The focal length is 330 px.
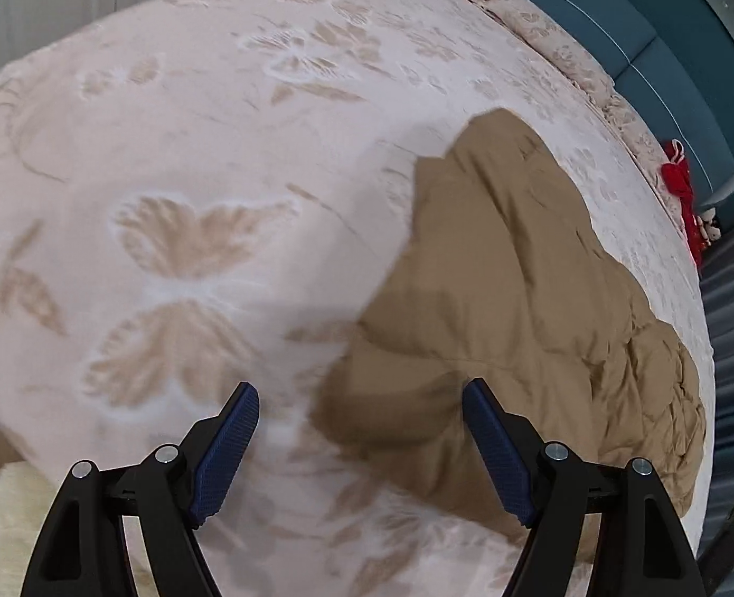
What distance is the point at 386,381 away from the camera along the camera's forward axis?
130mm

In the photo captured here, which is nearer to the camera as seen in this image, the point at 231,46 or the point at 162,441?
the point at 162,441

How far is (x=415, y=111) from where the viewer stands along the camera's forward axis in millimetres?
267

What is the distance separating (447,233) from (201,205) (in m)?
0.128

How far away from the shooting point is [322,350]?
14.9 centimetres

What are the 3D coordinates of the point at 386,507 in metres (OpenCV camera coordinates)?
(0.009, 0.099, 0.133)

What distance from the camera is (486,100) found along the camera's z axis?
362 mm

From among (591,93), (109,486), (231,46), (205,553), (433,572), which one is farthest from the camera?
(591,93)

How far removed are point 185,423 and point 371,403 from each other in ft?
0.253

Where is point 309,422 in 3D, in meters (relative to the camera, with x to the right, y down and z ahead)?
(-0.025, 0.054, 0.134)

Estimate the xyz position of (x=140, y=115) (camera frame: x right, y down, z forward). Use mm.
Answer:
(-144, -117, 146)

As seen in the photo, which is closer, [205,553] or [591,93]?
[205,553]

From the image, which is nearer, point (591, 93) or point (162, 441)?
point (162, 441)

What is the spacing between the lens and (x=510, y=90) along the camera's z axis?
0.441 m

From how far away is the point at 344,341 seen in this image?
0.511ft

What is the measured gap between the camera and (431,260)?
6.04 inches

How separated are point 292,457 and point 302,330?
58mm

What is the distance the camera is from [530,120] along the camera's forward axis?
0.413 m

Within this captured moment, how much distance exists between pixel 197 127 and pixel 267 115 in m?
0.050

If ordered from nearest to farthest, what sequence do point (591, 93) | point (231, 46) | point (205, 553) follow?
point (205, 553)
point (231, 46)
point (591, 93)

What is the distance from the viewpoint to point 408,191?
0.713ft

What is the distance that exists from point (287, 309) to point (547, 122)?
57.2 cm
